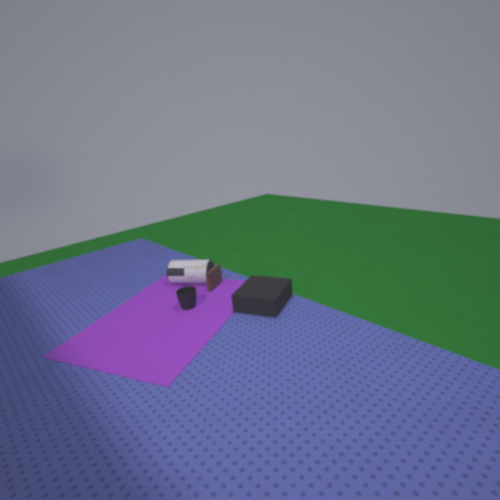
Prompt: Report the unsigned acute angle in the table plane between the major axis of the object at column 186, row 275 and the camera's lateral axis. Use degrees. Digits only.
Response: 12

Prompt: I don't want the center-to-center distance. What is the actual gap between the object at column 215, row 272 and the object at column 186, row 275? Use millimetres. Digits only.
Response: 10

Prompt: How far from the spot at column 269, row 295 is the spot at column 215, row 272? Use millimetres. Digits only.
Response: 218

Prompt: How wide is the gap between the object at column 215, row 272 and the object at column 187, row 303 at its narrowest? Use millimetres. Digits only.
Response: 61

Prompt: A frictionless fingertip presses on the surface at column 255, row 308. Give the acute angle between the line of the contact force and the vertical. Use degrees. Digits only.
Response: 90

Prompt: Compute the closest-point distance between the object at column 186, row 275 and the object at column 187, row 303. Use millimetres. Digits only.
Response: 85

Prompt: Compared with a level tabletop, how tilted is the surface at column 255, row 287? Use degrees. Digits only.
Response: 0

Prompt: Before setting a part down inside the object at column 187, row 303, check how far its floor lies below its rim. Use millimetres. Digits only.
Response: 41

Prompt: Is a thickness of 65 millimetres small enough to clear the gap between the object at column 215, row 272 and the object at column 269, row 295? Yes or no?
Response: Yes.

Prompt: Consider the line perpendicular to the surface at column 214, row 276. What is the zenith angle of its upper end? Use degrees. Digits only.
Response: 89

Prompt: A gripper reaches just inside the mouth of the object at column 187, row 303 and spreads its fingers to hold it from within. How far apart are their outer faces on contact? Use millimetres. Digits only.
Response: 47

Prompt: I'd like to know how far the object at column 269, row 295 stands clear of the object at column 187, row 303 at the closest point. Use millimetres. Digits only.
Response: 97

